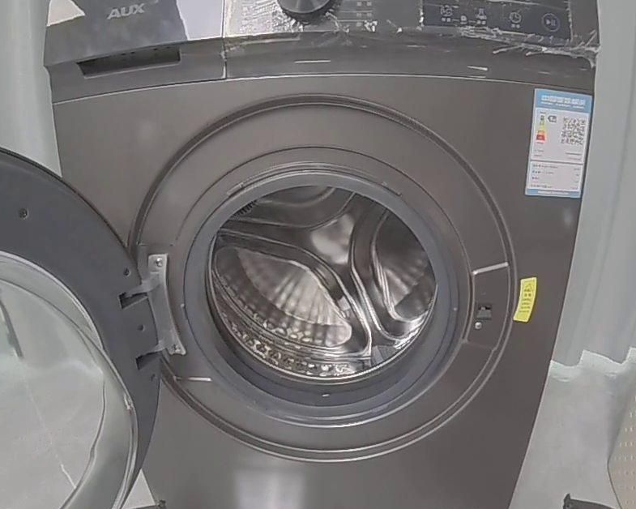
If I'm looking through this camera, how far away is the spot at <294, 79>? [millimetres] 401 millimetres.
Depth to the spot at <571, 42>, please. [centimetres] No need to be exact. 35 centimetres.
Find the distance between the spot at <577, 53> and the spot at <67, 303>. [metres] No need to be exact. 0.55 metres.
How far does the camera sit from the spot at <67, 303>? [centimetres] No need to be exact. 37 centimetres.
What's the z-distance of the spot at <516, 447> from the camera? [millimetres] 516 millimetres.
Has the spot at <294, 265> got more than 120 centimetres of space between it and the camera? No.
